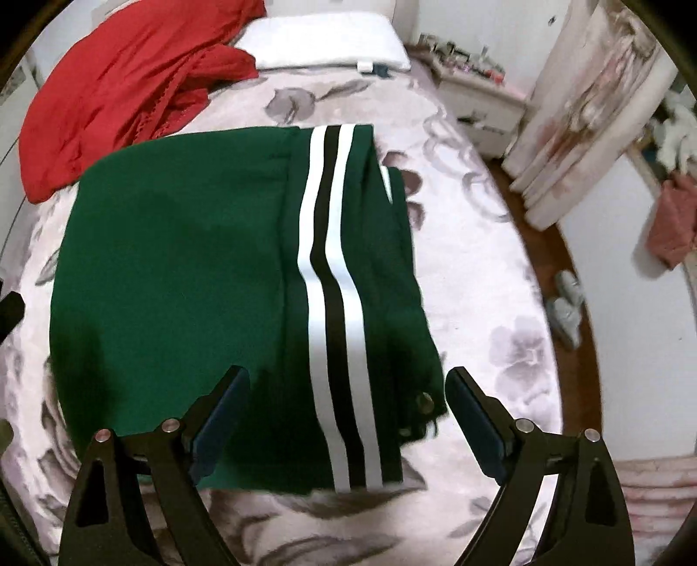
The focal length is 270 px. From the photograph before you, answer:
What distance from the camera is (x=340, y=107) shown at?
1.648ft

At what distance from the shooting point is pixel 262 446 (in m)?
0.120

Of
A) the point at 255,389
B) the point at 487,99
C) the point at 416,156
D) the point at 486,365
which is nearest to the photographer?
the point at 255,389

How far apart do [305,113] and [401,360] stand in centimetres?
56.5

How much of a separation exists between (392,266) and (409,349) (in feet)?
0.153

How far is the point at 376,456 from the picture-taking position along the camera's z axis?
0.128 metres

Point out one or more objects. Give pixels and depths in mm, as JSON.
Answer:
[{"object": "green garment", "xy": [182, 271], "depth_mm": 133}]

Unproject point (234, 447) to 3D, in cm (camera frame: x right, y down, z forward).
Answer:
(-5.9, 7.9, 11.6)

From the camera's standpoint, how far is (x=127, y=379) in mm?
111

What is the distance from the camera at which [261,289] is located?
13.6 centimetres

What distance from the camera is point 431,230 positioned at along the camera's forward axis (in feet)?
1.293

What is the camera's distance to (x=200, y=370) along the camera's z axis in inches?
4.78

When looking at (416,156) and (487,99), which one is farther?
(487,99)

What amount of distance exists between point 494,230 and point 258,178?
0.412 meters

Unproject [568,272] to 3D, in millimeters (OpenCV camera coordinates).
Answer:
(964, -102, 872)

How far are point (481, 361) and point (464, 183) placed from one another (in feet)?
1.086

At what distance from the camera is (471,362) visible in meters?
0.325
